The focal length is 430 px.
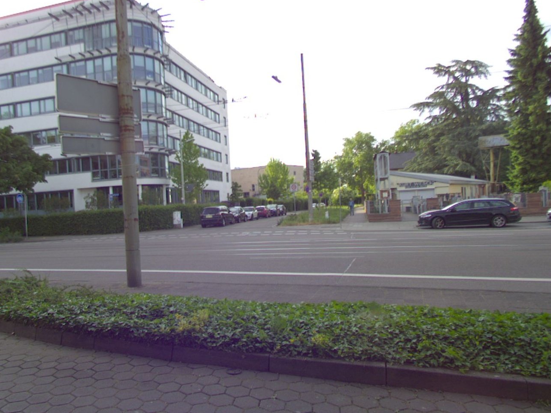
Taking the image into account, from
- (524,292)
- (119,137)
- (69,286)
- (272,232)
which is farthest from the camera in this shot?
(272,232)

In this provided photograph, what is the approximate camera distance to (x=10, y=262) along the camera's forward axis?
15637mm

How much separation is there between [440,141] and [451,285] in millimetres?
72274

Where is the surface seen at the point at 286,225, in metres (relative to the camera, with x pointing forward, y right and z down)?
(31.10, 0.72, 1.31)

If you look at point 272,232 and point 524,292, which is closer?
point 524,292

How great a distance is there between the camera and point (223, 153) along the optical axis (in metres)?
71.5

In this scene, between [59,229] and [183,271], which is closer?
[183,271]

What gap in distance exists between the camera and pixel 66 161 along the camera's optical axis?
4062cm

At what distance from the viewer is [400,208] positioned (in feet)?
96.3

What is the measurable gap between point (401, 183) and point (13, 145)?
116 feet

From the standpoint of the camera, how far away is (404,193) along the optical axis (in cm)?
4486

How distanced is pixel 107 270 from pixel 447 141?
228 feet

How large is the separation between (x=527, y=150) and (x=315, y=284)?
133ft

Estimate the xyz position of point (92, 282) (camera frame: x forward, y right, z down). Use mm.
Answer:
(10278, -4620, 1860)

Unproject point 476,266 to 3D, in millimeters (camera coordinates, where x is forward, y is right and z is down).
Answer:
(10849, 4700, 1394)

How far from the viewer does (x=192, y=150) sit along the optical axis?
1613 inches

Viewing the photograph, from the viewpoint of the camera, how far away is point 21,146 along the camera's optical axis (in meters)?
30.7

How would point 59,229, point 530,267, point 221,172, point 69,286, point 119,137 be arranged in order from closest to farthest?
point 119,137, point 69,286, point 530,267, point 59,229, point 221,172

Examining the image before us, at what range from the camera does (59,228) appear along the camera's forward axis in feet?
103

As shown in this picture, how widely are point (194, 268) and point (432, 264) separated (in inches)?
248

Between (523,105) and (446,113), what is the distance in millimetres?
35306

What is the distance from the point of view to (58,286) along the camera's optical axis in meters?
9.75

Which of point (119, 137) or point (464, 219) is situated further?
point (464, 219)
